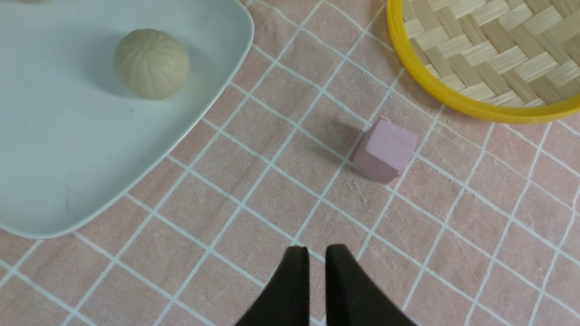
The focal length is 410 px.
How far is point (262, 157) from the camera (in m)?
0.322
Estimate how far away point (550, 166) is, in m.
0.370
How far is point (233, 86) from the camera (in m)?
0.338
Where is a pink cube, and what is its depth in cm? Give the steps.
Position in the image: (381, 159)
Endpoints: (370, 177), (399, 126)
Size in the image = √((399 − 370)² + (177 − 126)²) = 59 px
Physical size ≈ 4.5 cm
Distance = focal length × physical size / size in the image = 410 × 4.5 / 59 = 31.3 cm
